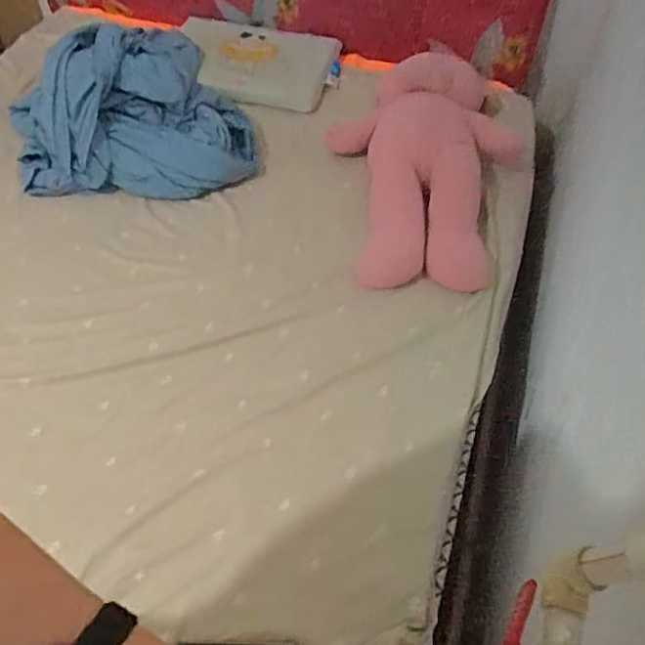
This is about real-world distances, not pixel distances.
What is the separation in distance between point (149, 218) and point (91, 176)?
0.192 meters

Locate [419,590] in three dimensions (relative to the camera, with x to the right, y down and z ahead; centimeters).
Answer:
(13.7, 37.8, 81.6)

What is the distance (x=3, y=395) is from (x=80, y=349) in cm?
15.2

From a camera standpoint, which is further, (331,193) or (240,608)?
(331,193)

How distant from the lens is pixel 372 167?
4.431 feet

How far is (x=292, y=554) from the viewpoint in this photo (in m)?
0.863

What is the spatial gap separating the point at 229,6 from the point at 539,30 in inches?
37.20

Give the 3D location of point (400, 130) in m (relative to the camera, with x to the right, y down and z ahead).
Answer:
(0.172, -0.425, 1.280)

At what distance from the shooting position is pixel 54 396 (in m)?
1.031

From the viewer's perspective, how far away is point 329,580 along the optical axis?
2.766ft

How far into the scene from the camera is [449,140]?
4.047ft

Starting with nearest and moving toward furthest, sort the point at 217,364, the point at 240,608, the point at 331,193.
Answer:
the point at 240,608
the point at 217,364
the point at 331,193

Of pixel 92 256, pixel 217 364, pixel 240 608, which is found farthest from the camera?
pixel 92 256

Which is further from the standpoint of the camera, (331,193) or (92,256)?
(331,193)

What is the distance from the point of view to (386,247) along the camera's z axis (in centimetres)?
128.4

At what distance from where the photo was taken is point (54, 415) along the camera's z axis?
3.293 ft

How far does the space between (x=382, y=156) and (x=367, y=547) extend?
0.849m

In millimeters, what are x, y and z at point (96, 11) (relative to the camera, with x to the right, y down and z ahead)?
(-736, -1013, 1884)

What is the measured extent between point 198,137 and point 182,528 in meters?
0.882

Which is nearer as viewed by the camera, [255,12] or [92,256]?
[92,256]

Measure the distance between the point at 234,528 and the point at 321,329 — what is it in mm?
397

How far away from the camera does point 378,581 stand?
0.831 metres

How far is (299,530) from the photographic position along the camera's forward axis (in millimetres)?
882
